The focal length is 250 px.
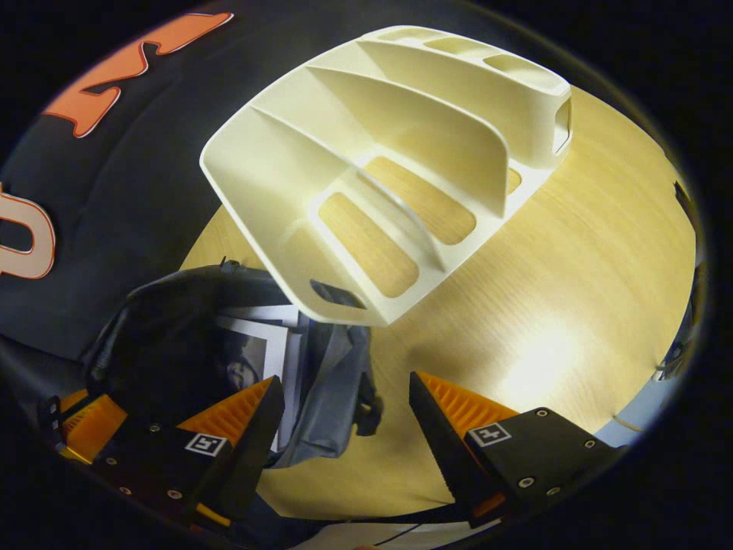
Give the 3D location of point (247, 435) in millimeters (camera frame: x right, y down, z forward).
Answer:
(-46, 74, 69)

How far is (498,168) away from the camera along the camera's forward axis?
0.152 metres

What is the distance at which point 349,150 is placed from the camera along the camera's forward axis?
0.289 metres

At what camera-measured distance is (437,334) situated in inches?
8.69

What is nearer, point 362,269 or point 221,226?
point 362,269

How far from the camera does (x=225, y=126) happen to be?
0.558ft

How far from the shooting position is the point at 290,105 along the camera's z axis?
191 millimetres

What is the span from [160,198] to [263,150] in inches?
12.91

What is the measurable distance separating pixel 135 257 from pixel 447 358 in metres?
0.622

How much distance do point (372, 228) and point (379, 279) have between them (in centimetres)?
7.0

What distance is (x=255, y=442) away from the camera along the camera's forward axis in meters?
0.072

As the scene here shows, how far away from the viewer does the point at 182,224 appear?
42.1 cm

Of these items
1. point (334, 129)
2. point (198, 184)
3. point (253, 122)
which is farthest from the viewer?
point (198, 184)

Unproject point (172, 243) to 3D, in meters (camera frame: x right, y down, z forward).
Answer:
(-0.440, -0.088, 0.425)

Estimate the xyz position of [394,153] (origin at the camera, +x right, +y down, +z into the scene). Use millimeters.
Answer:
(42, -182, 288)

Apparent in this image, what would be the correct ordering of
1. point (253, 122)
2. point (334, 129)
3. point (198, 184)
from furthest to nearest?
point (198, 184) → point (334, 129) → point (253, 122)

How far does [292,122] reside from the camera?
21.3 cm

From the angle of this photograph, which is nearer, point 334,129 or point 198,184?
point 334,129

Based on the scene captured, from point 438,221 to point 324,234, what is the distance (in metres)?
0.142

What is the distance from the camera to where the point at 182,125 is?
272mm

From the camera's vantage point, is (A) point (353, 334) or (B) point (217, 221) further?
(B) point (217, 221)

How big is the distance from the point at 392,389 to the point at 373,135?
347 millimetres

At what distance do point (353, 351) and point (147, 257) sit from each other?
527mm
